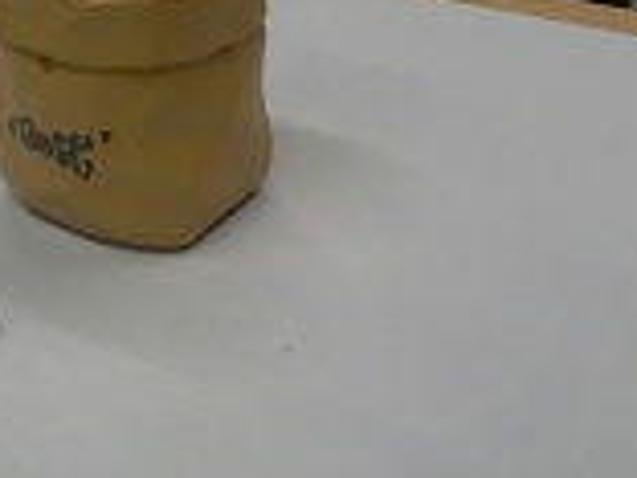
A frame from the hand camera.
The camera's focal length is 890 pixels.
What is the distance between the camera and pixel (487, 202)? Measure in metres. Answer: About 0.284 metres.
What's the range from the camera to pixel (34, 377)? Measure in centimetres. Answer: About 21.6 centimetres.
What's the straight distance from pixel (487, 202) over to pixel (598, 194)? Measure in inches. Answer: About 1.5 inches.
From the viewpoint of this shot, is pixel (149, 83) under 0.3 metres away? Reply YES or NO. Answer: YES.
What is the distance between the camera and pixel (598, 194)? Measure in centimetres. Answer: About 29.0 centimetres.
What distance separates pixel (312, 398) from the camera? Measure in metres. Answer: About 0.211 metres.
